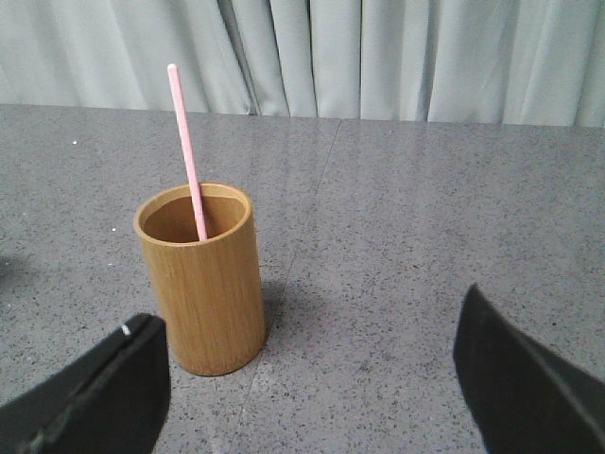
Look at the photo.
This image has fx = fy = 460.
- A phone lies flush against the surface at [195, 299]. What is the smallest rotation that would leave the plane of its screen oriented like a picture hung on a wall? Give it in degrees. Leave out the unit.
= 0
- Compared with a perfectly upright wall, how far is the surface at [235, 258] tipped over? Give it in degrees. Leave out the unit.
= 0
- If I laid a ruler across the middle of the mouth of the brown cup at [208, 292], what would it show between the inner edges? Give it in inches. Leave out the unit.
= 3
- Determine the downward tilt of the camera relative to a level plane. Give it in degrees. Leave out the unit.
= 36
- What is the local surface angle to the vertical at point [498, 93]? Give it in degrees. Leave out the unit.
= 3
